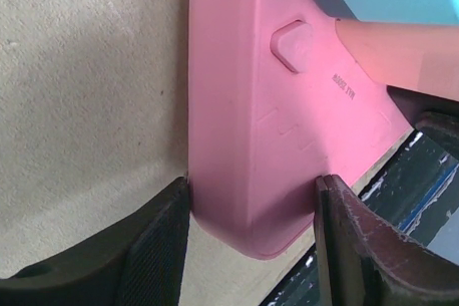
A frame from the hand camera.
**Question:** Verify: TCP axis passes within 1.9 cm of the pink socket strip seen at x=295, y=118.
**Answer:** No.

